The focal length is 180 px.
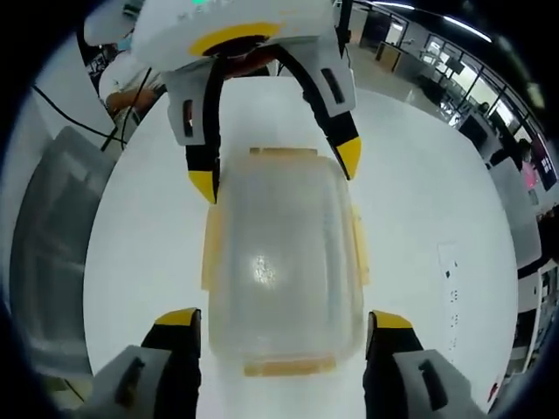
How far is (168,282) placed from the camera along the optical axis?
0.18m

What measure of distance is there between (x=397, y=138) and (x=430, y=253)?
24.3 cm

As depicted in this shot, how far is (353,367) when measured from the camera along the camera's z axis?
14.9 centimetres

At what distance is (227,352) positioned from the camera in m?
0.13

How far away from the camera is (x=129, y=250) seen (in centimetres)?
18.7

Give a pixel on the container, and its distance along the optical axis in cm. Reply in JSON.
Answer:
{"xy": [281, 262], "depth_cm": 15.8}

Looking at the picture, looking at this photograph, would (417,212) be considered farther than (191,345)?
Yes

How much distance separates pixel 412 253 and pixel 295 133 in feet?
0.83

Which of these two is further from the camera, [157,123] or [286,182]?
[157,123]

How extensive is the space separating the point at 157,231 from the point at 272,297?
0.17 m

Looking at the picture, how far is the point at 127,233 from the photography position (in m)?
0.20

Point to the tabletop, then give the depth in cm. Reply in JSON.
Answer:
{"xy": [419, 209], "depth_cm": 23.3}

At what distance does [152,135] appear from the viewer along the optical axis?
274 millimetres

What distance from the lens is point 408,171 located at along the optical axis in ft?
0.86

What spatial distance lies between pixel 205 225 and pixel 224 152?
118mm

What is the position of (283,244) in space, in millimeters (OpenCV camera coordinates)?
(2, 20, 163)

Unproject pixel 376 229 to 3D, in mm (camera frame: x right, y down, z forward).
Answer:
(125, 9, 216)

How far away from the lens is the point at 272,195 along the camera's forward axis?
177 millimetres

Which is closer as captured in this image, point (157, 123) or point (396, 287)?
point (396, 287)
